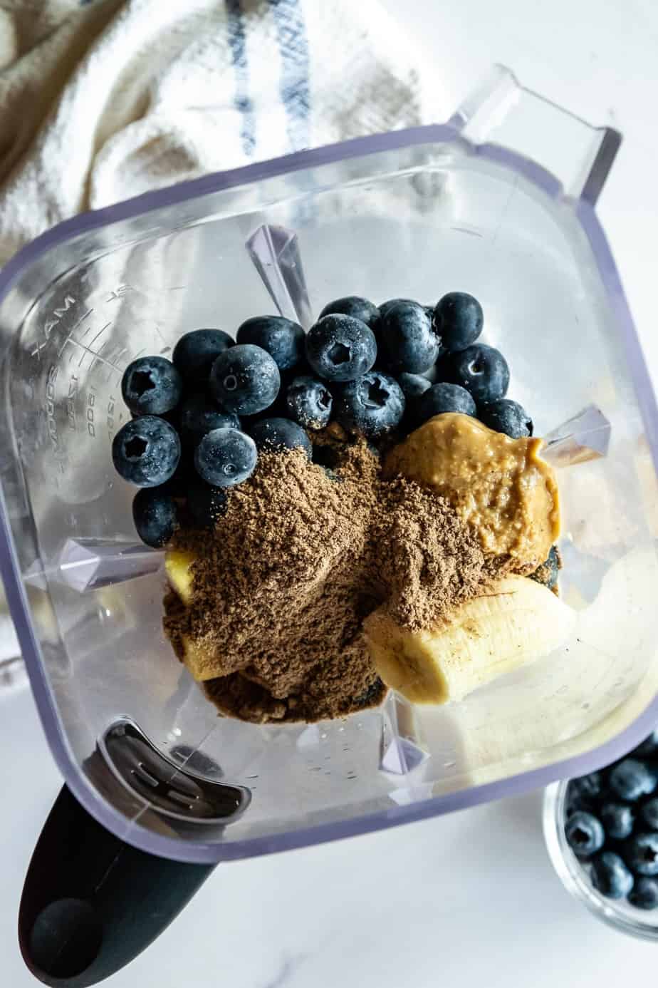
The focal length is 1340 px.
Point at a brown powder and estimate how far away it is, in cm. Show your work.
Location: (315, 581)
Edge pixels: (206, 682), (431, 492)
Span in the image = sqrt((431 - 206)^2 + (682 - 492)^2) = 294 px
True span ≈ 7.9 cm
Depth = focal length * true span / span in the image = 1340 * 7.9 / 294 = 36.0 cm
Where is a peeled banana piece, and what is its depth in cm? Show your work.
Location: (471, 641)
Edge pixels: (378, 671), (571, 609)
Span in the image = sqrt((571 - 378)^2 + (671 - 609)^2) = 203 px
True span ≈ 5.5 cm
Depth = focal length * true span / span in the image = 1340 * 5.5 / 203 = 36.3 cm
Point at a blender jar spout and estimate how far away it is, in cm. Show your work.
Location: (539, 135)
Edge pixels: (468, 97), (608, 172)
Span in the image = sqrt((608 - 468)^2 + (172 - 97)^2) = 159 px
True span ≈ 4.2 cm
Depth = focal length * true span / span in the image = 1340 * 4.2 / 159 = 35.4 cm
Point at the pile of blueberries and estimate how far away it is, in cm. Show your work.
Location: (296, 395)
Edge pixels: (112, 448), (497, 351)
Span in the image = sqrt((497 - 112)^2 + (448 - 351)^2) = 397 px
True span ≈ 10.8 cm
Depth = focal length * true span / span in the image = 1340 * 10.8 / 397 = 36.5 cm
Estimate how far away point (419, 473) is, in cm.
36.0
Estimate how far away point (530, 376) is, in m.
0.413
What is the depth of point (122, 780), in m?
0.380
